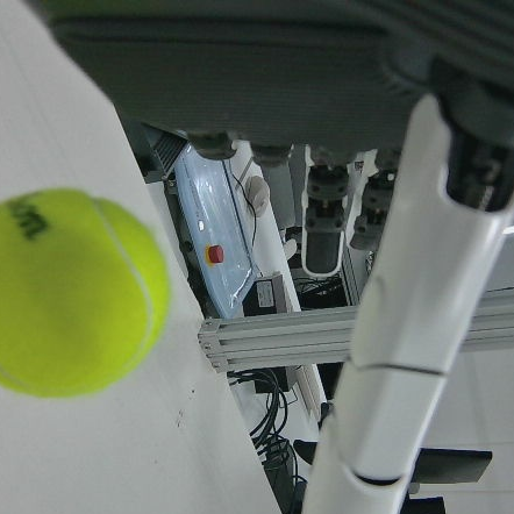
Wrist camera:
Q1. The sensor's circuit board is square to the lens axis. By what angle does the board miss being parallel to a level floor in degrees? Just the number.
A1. 72

